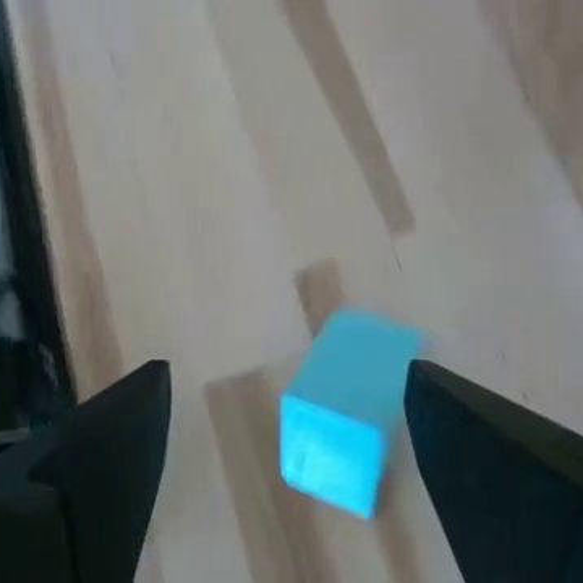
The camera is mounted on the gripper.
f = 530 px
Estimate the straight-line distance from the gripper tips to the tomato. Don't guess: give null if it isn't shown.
null
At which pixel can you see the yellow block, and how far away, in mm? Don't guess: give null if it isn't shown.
null
